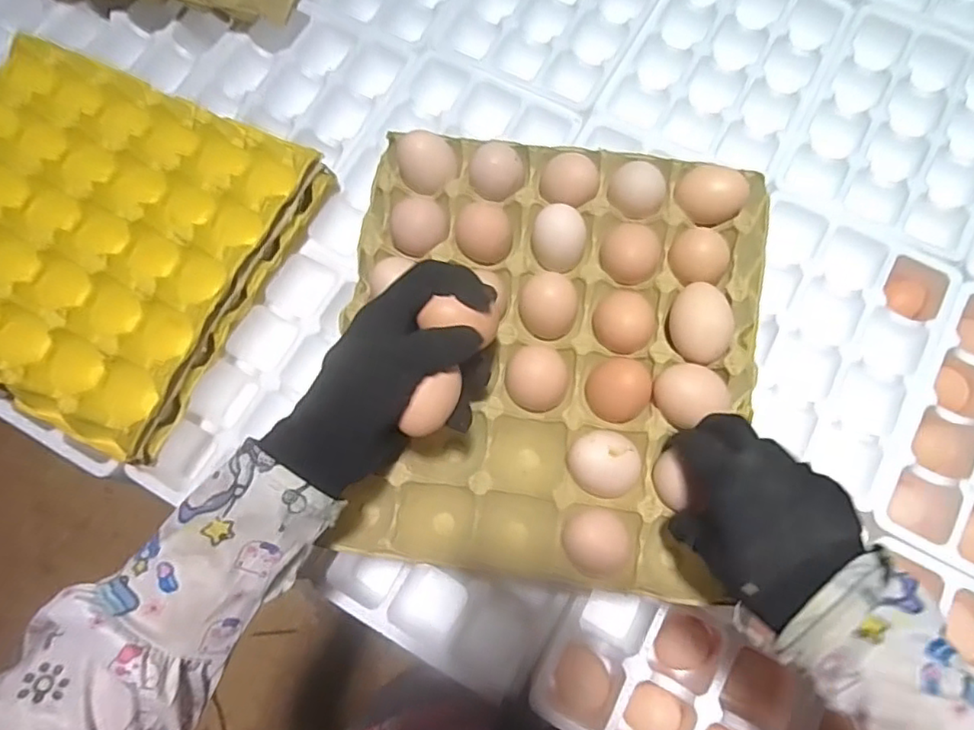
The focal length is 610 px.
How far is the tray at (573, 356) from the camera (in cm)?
41.0
